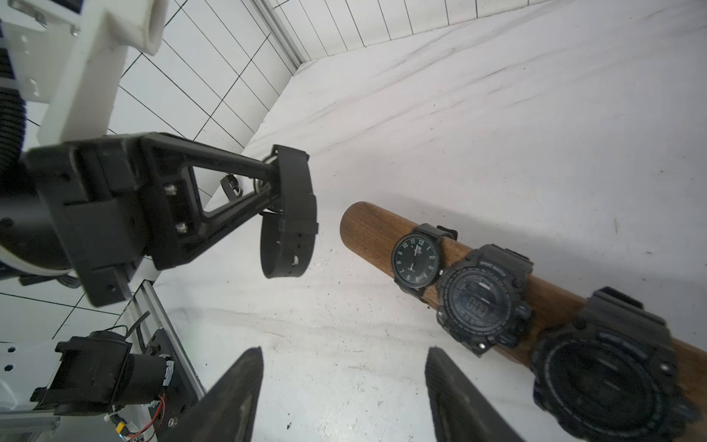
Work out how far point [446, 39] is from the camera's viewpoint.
0.344 meters
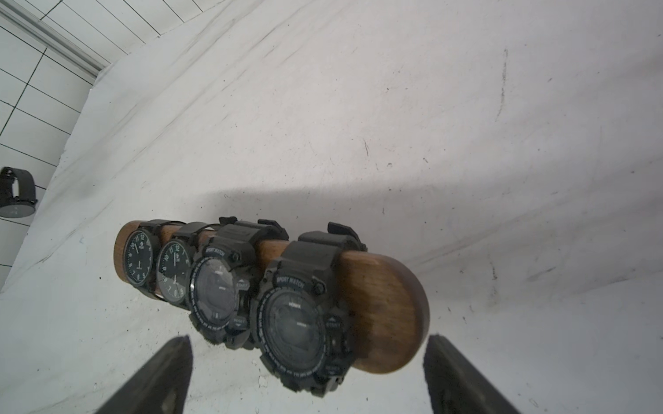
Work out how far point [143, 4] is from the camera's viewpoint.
0.531 meters
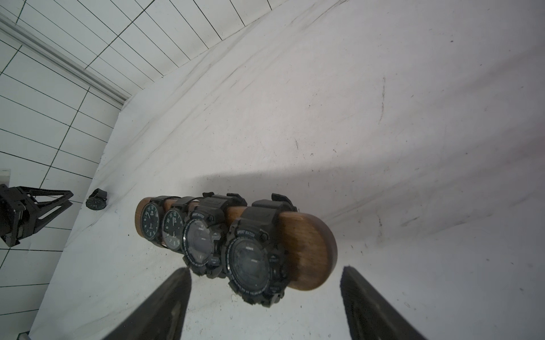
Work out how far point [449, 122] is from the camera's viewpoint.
0.186 meters
